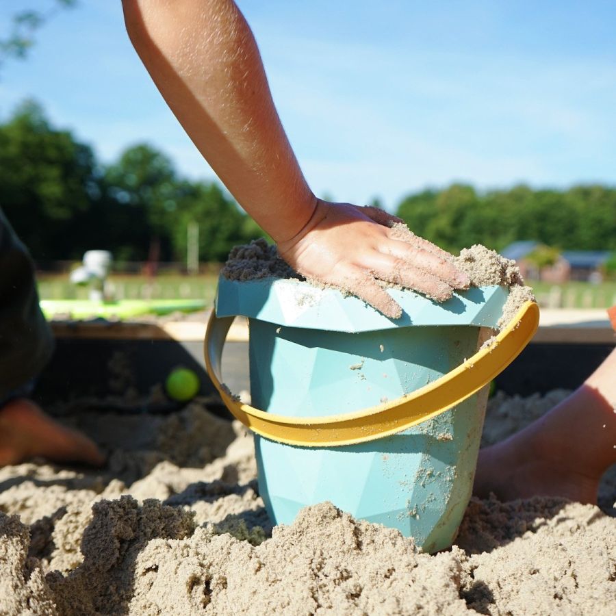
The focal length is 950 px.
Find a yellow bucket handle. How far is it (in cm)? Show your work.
Pixel: (382, 411)
Edge pixels: (232, 411), (525, 345)
Span in the image = √((525 - 232)² + (411 - 345)²) = 300 px
Actual span ≈ 17.6 cm
Distance = focal length × actual span / span in the image = 950 × 17.6 / 300 = 55.7 cm
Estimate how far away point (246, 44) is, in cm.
54.3
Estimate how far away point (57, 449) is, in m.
0.839
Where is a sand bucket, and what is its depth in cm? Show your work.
Pixel: (367, 400)
Edge pixels: (208, 350), (479, 432)
Span in the image = √((479 - 208)² + (432 - 350)²) = 283 px
Actual span ≈ 16.9 cm
Distance = focal length × actual span / span in the image = 950 × 16.9 / 283 = 56.7 cm
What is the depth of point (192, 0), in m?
0.535
